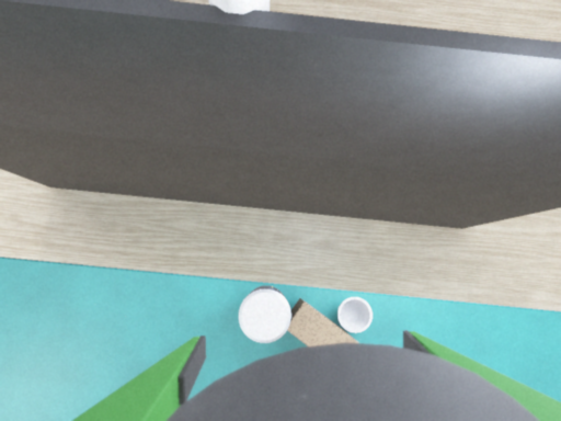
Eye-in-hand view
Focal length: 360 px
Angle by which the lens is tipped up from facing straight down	10°
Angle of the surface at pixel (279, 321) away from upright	89°
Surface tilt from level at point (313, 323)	0°
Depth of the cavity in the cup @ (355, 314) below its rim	37 mm
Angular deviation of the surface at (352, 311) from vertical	89°
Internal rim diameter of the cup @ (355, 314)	46 mm
